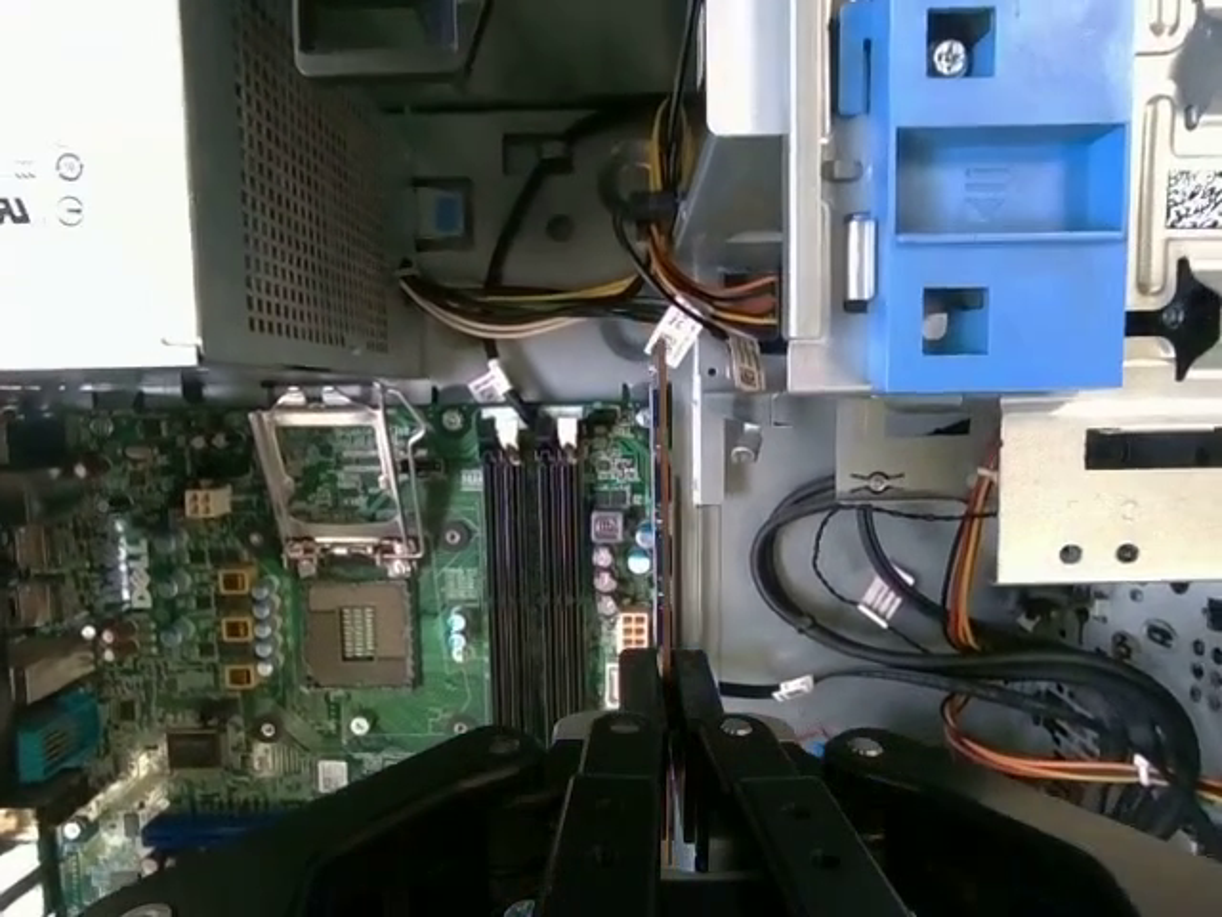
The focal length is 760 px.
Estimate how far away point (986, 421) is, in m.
0.233
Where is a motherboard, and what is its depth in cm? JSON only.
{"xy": [264, 602], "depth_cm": 28.1}
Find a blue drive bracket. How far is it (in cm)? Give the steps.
Location: (990, 109)
Opposite edges: (863, 196), (1127, 196)
Span in pixels = 1127 - 863 = 264 px
Real span ≈ 4.1 cm
Distance = focal length · real span / span in pixels = 760 · 4.1 / 264 = 11.8 cm
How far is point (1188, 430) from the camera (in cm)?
13.2
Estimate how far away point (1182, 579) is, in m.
0.135
